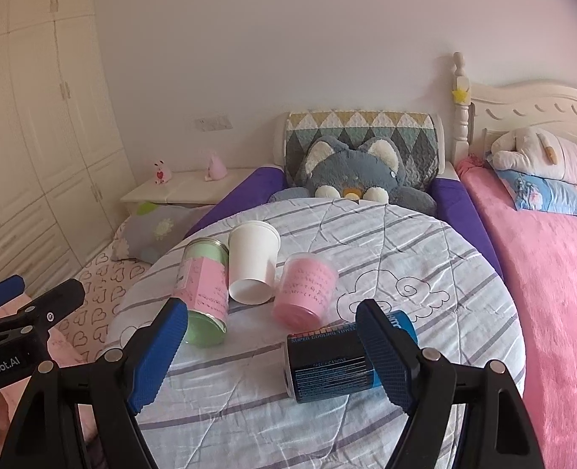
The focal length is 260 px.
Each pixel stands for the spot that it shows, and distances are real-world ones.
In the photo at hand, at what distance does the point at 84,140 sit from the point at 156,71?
729 mm

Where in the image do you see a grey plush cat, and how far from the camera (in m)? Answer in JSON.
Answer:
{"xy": [356, 173], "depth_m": 0.908}

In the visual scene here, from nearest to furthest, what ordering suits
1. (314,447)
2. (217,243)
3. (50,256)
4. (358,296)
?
(314,447) → (358,296) → (217,243) → (50,256)

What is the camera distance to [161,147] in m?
1.590

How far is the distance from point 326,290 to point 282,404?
0.125 m

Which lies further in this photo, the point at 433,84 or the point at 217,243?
the point at 433,84

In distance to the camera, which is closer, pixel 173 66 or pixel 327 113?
pixel 327 113

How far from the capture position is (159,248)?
1.081 m

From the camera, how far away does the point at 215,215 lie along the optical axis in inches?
32.69

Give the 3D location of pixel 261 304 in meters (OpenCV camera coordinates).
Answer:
(-0.032, 0.087, 0.315)

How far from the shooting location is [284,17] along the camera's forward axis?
3.005 feet

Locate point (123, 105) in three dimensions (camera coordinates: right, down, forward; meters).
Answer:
(-1.210, -0.968, 1.487)

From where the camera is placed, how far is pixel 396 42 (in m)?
0.837

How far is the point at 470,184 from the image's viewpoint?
82.3 centimetres

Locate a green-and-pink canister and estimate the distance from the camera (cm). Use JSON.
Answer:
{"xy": [203, 292], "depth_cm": 26.0}

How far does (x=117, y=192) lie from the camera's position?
5.645ft

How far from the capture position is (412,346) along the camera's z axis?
0.080 metres

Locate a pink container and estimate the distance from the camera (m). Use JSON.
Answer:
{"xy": [305, 290], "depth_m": 0.259}

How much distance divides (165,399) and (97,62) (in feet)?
7.346

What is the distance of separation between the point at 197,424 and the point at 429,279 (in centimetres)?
31.7

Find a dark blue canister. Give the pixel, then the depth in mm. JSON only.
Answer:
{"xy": [335, 364], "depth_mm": 182}

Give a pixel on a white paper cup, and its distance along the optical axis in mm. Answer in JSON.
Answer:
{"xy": [252, 262], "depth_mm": 304}

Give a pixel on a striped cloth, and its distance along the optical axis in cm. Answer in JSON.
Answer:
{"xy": [423, 249], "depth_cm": 35.6}
